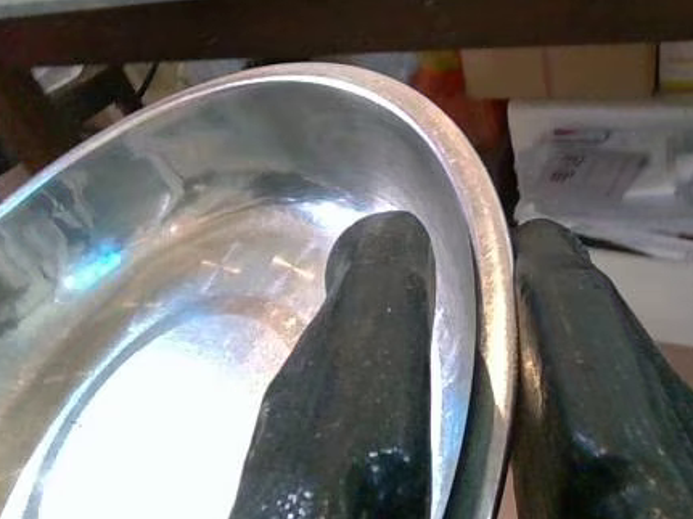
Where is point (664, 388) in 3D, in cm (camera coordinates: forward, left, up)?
(6.3, -3.1, -1.3)

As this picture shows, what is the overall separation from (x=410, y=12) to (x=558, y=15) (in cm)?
11.7

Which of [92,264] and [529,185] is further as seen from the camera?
[529,185]

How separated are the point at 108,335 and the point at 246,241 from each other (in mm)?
46

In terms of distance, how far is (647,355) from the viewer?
66 mm

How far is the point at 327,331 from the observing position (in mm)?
71

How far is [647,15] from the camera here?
42.5 cm

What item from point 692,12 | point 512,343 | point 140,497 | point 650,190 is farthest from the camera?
point 650,190

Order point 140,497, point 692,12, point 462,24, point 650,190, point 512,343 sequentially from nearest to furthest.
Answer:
point 512,343 → point 140,497 → point 692,12 → point 462,24 → point 650,190

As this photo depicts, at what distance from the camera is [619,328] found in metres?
0.069

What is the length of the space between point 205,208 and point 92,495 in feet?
0.250

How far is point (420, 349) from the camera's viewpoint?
0.070m

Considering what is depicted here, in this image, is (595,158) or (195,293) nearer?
(195,293)

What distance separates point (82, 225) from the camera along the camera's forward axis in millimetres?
188

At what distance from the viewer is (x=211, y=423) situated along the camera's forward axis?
154 mm

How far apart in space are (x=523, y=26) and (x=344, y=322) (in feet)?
1.527

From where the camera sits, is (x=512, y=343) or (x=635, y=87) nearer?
(x=512, y=343)

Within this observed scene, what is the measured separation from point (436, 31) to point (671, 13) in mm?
179

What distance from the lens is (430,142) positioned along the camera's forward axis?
0.378 feet

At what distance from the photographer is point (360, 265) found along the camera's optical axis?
8.1 centimetres

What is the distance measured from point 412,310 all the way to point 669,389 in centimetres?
2.8

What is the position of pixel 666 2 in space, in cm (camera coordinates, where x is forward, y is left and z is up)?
(41.1, -21.6, 17.4)

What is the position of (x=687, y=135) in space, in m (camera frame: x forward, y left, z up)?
(0.867, -0.478, 0.173)
